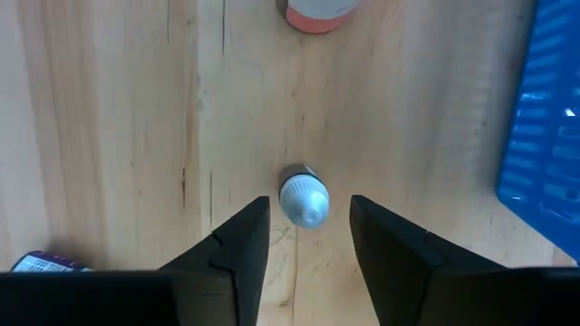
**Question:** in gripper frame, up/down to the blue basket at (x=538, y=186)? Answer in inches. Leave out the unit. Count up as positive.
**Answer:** 0.3

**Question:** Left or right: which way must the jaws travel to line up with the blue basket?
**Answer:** right

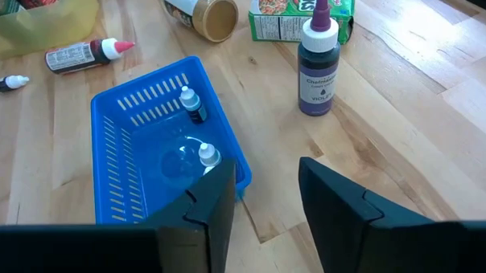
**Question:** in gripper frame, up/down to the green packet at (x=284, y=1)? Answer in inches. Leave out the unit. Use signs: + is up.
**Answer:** 3.4

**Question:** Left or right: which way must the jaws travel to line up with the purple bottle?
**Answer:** right

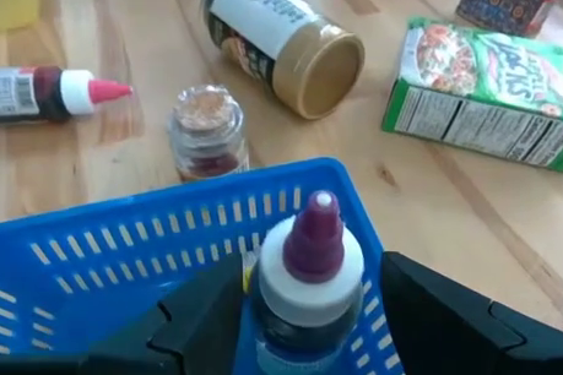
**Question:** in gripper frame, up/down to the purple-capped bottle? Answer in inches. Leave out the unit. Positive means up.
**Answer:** 0.3

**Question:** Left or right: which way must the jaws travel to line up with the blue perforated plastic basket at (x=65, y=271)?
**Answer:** left

